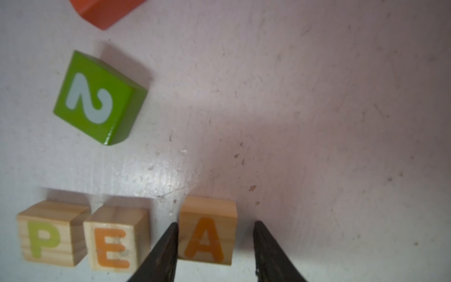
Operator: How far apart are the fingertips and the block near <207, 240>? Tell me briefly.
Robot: Distance from the claw tips to the block near <207, 240> is estimated at 1.5 centimeters.
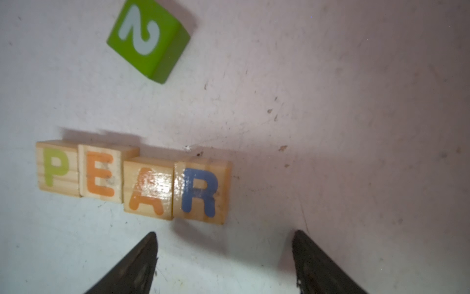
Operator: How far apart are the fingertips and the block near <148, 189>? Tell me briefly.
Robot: Distance from the claw tips to the block near <148, 189> is estimated at 5.4 centimeters.
